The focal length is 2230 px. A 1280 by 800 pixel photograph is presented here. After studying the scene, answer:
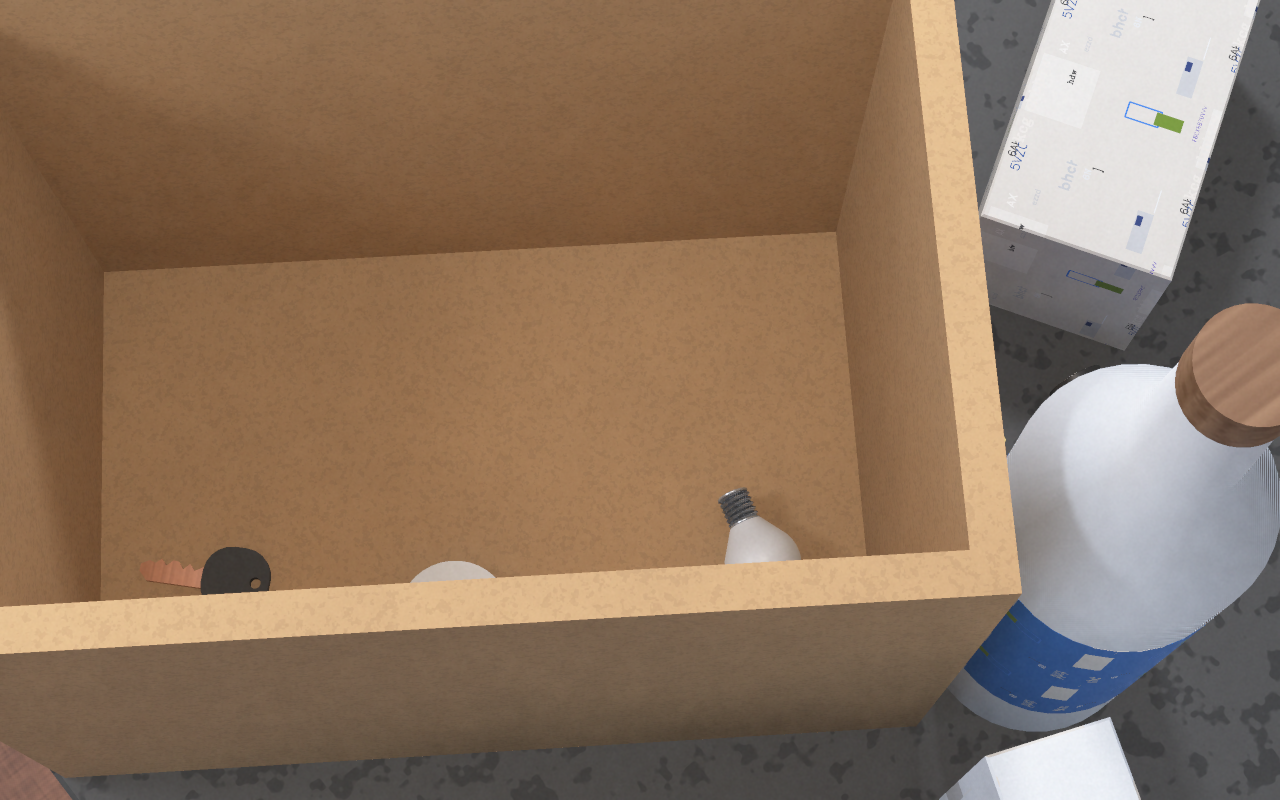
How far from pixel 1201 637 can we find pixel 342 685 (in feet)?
1.071

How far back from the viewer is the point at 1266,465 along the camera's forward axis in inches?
23.54

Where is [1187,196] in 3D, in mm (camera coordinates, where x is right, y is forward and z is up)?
(189, 767, 70)

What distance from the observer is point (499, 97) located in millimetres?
711

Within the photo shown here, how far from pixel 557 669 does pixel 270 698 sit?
87 mm

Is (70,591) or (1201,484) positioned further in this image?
(70,591)

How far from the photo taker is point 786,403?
82.1 centimetres

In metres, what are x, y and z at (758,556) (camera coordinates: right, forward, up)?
(0.041, 0.776, -0.055)

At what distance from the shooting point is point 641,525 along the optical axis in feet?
2.648

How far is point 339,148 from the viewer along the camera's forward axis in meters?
0.741

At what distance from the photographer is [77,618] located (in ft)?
1.888

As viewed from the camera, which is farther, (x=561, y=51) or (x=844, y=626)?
(x=561, y=51)

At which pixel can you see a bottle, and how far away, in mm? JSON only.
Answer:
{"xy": [1133, 522], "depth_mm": 581}

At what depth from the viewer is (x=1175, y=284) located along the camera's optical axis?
839 millimetres

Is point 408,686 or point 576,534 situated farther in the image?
point 576,534

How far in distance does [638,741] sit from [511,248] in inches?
7.52

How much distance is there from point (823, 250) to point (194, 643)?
34.3 cm

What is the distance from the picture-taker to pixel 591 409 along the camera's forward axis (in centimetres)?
82.0
